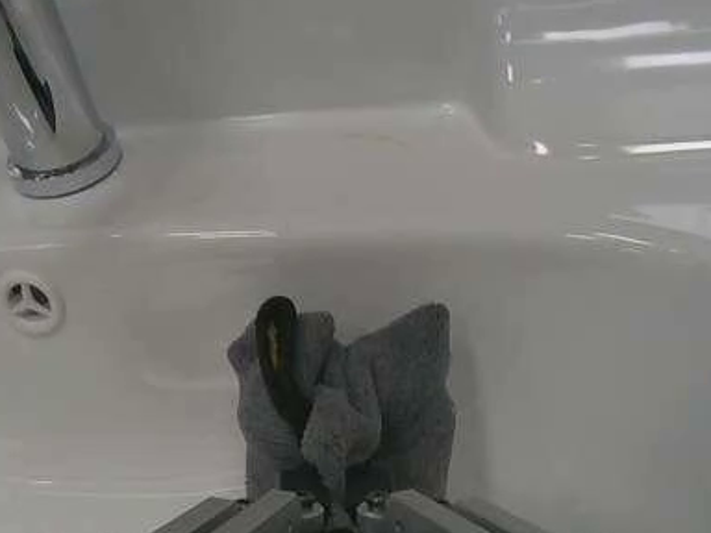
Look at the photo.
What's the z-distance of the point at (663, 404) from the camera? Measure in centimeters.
23.2 cm
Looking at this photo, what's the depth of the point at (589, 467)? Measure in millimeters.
238 mm
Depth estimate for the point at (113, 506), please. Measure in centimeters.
29.4 cm
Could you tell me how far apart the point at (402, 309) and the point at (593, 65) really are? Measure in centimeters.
12.3 cm
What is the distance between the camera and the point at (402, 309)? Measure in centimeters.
25.9 cm
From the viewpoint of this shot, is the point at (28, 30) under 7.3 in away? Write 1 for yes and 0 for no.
0
